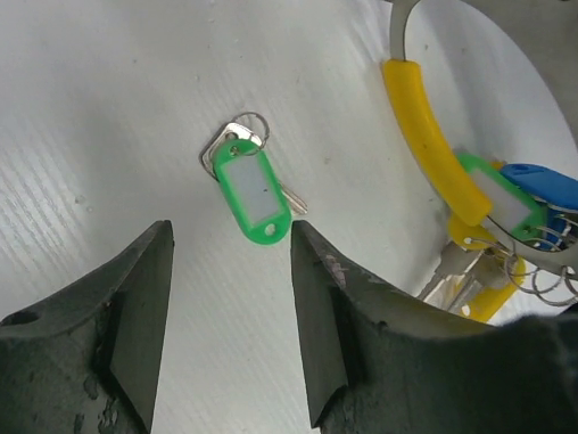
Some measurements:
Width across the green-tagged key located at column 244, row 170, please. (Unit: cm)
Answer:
roughly 2 centimeters
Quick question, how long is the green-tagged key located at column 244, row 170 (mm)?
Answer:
I'd put the green-tagged key located at column 244, row 170 at 48 millimeters.
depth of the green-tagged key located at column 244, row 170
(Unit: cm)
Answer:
The green-tagged key located at column 244, row 170 sits about 18 centimeters away.
